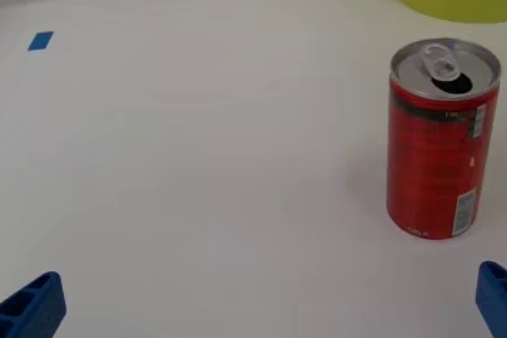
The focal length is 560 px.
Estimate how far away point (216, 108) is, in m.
0.435
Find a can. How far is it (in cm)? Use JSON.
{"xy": [445, 141], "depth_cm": 26.6}
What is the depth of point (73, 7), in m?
0.611
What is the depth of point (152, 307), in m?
0.291
